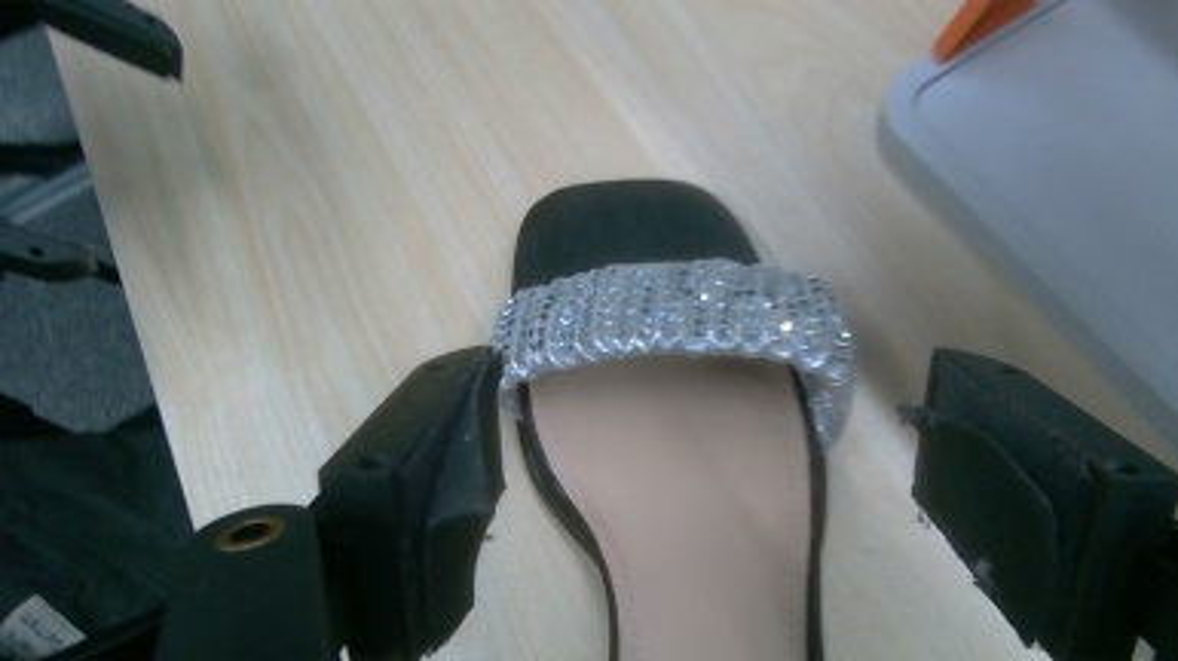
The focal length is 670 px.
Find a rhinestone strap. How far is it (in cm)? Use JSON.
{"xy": [696, 307], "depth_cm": 15.8}
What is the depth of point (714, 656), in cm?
17.9
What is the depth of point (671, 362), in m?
0.20
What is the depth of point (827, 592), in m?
0.18
